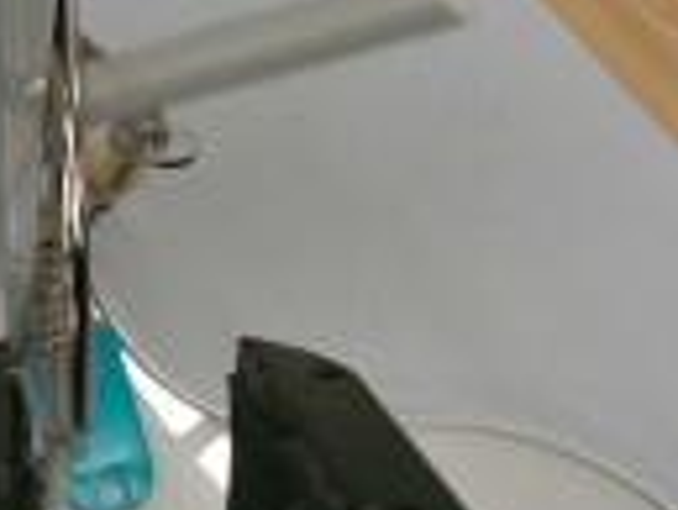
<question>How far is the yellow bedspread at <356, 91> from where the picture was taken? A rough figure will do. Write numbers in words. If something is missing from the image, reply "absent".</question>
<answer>absent</answer>
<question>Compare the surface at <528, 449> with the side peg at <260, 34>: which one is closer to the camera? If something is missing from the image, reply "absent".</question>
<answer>the side peg at <260, 34></answer>
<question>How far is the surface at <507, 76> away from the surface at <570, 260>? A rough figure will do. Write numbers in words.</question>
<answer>five centimetres</answer>
